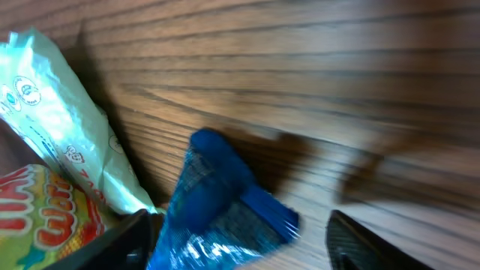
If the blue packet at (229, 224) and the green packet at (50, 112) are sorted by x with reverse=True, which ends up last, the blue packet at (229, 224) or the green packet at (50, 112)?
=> the green packet
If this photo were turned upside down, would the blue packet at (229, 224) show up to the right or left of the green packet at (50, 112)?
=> left
